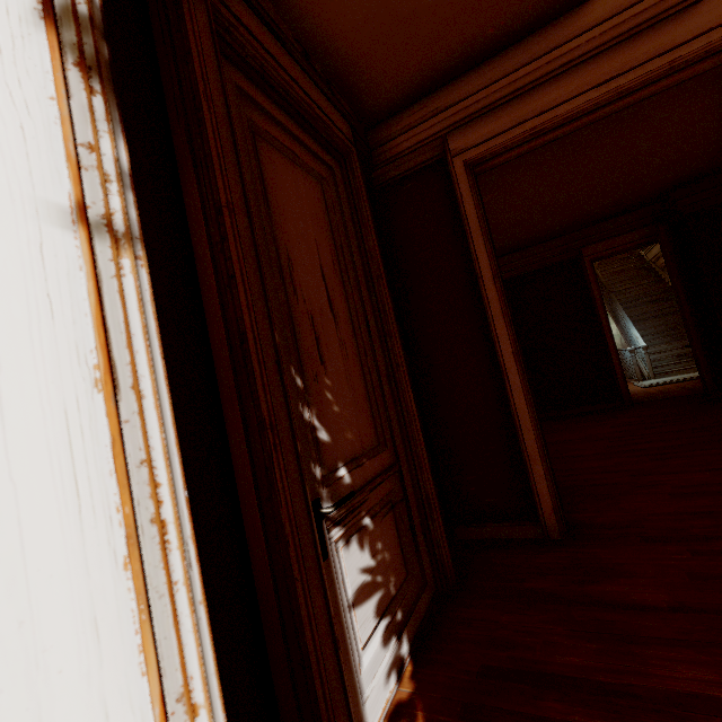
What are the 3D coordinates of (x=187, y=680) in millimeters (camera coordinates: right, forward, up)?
(-205, 428, -379)

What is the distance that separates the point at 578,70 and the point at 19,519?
3.83 meters

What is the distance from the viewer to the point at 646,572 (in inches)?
86.4

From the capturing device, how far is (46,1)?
1.54 feet

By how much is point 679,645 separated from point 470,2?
12.7 feet

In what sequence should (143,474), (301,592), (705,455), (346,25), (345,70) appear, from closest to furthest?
(143,474), (301,592), (346,25), (345,70), (705,455)

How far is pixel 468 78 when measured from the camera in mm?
2996

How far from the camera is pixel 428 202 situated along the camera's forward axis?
328 cm

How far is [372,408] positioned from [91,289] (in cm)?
200

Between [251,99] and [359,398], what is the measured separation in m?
1.72

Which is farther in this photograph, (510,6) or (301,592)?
(510,6)

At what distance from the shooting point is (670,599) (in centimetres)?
194

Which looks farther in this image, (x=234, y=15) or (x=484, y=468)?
(x=484, y=468)

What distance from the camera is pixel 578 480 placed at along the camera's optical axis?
3945mm

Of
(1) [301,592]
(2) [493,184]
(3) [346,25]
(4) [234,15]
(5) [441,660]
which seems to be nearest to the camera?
(1) [301,592]

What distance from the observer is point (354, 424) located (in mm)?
2104

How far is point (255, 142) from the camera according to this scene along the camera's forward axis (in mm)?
1888

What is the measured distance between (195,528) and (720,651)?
7.41 feet

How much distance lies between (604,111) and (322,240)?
242 cm

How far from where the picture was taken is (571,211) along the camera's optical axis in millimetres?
6629

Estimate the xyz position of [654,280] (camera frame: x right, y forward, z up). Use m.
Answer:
(10.53, 12.93, 2.89)

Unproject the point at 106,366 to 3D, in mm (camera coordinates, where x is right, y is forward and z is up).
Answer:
(-302, 429, -6)

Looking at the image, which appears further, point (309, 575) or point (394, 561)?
point (394, 561)
